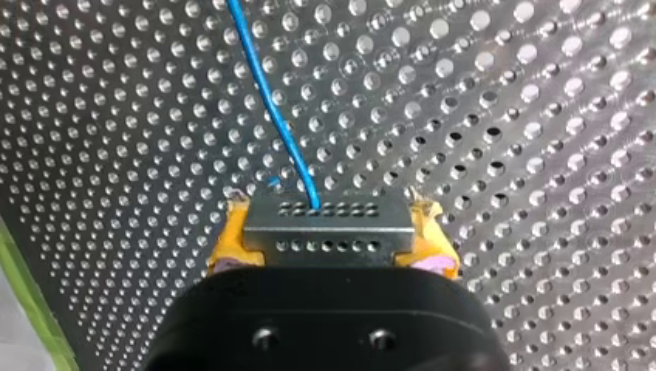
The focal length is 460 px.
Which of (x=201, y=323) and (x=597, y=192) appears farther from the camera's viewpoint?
(x=597, y=192)

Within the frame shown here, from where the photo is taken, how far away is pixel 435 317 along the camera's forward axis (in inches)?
3.04

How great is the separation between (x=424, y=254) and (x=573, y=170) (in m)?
0.170

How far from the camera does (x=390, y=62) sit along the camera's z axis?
0.254 meters

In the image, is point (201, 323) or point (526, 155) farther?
point (526, 155)

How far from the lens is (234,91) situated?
0.297 meters

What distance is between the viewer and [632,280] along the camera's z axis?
0.264 metres

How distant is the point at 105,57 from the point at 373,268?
0.296 m

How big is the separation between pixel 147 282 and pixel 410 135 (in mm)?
275

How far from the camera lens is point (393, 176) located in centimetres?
28.7

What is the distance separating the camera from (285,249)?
0.386ft

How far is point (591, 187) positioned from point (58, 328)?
1.697 feet

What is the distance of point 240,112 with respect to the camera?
0.300 m

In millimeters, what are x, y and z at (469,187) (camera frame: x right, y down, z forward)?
(84, -2, 271)

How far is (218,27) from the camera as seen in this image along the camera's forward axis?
0.279 meters

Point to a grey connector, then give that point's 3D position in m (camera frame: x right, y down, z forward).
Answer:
[324,235], at (-0.001, 0.011, 0.115)

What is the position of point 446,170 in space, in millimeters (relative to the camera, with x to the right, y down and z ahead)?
(70, -12, 271)

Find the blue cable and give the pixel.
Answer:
(268, 101)

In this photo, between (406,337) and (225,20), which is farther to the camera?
(225,20)
